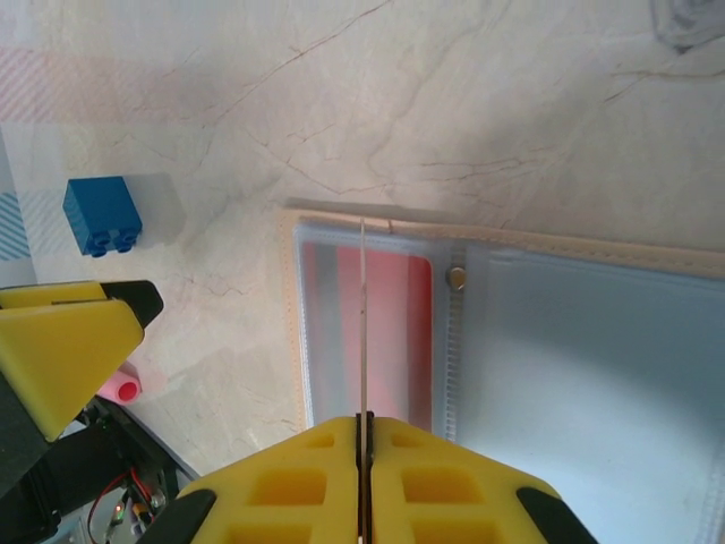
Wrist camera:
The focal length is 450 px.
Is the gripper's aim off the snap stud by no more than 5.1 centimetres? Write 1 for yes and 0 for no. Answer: 1
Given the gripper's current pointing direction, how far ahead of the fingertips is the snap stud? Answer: 5.0 centimetres
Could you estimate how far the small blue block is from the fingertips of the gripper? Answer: 25.3 centimetres
